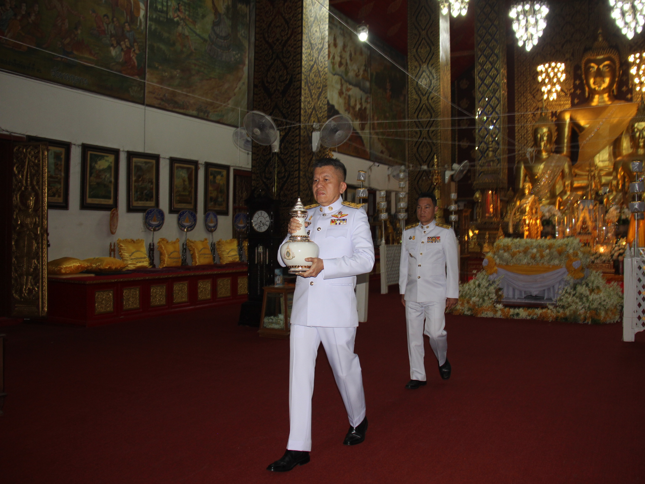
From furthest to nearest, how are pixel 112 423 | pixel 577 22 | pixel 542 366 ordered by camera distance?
pixel 577 22 → pixel 542 366 → pixel 112 423

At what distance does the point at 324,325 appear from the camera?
2.93m

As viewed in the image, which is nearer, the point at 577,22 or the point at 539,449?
the point at 539,449

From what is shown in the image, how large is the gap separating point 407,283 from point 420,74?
9270 millimetres

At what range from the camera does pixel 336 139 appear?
24.8ft

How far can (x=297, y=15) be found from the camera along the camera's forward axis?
8.25 meters

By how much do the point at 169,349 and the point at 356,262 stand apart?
4063 millimetres

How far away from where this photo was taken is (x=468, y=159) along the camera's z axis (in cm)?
2205

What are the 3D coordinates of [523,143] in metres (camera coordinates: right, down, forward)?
(6.98, -3.43, 18.17)

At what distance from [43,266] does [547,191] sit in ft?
45.0

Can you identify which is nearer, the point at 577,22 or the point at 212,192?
the point at 212,192

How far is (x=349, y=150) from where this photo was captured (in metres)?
18.2

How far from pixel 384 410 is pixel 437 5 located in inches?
444

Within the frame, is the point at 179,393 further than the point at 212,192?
No

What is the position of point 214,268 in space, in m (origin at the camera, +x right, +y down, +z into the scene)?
(-2.15, 0.53, 10.55)

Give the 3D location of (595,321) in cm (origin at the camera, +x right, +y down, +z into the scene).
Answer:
(430, 125, 820)

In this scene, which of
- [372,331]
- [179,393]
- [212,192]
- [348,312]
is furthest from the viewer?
[212,192]

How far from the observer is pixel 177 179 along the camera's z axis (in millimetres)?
11530

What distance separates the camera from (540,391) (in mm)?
4422

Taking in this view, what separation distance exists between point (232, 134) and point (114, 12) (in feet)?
12.3

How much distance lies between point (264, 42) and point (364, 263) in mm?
6700

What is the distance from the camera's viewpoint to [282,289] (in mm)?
6961

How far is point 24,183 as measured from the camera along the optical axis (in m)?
7.92
